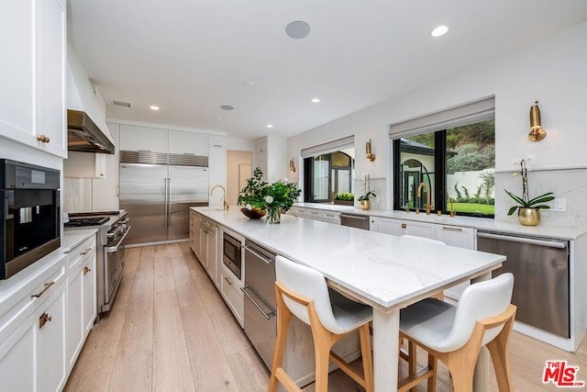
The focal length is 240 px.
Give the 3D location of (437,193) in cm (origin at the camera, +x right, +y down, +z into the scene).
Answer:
(201, -4, 341)

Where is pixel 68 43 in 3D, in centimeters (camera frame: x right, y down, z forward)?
(-216, -146, 234)

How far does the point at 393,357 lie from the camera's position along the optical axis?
861 millimetres

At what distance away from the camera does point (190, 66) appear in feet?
9.21

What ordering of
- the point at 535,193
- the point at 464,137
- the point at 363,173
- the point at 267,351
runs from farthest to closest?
the point at 363,173 > the point at 464,137 > the point at 535,193 > the point at 267,351

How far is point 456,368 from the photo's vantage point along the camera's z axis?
0.95m

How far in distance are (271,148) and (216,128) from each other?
1.39 meters

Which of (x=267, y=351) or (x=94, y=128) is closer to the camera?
(x=267, y=351)

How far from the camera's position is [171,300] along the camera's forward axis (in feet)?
8.65

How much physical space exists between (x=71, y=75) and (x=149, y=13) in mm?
831

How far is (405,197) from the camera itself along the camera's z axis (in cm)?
389

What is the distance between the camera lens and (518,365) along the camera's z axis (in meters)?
1.69

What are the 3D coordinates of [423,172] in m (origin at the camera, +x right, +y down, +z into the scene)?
(1.94, -0.36, 3.63)

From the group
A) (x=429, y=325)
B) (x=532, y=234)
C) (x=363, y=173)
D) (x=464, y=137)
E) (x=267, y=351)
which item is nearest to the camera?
(x=429, y=325)

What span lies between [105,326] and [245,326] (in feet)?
4.22

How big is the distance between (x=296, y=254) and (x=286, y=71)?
242 cm

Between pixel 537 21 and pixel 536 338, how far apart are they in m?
2.63

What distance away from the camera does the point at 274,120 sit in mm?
4949

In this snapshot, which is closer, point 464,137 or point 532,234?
point 532,234

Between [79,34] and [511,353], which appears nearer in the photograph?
[511,353]

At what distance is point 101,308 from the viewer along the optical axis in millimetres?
2205

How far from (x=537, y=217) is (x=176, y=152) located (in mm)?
5883

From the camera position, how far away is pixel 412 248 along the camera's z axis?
59.2 inches
